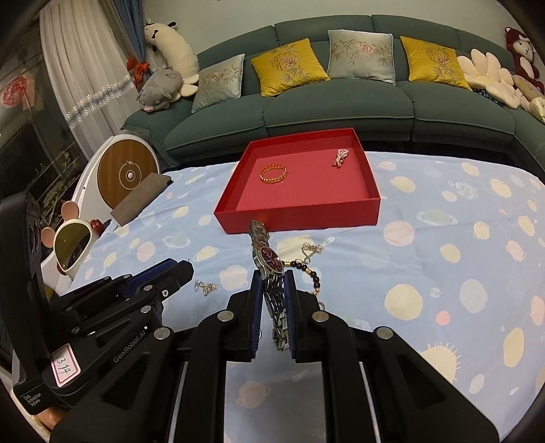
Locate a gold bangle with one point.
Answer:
(273, 174)

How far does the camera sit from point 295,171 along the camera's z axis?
0.418m

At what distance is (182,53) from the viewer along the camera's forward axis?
1269 mm

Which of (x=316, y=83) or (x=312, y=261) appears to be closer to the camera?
(x=312, y=261)

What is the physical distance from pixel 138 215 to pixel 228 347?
1.813 feet

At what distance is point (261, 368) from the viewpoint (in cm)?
18.4

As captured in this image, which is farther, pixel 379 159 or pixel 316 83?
pixel 316 83

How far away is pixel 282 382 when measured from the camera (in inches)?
6.58

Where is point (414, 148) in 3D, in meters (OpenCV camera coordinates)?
(0.734, -0.373, 0.855)

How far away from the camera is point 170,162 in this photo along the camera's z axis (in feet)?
4.209

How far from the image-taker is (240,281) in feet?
0.893

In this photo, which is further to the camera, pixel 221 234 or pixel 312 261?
pixel 221 234

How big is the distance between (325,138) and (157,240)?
41.9 cm

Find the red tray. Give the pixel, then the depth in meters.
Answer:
[307, 215], 0.281 meters

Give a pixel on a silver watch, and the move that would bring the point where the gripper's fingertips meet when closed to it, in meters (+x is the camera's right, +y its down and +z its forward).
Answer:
(269,262), offset (-0.003, -0.011, -0.002)

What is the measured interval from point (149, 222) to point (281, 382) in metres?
0.438

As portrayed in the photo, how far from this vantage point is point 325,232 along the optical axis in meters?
0.286

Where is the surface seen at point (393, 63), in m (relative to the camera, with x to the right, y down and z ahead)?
(0.706, -0.917, 0.808)

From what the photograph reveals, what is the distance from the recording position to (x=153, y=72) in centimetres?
128.9

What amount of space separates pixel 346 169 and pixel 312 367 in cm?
33.9
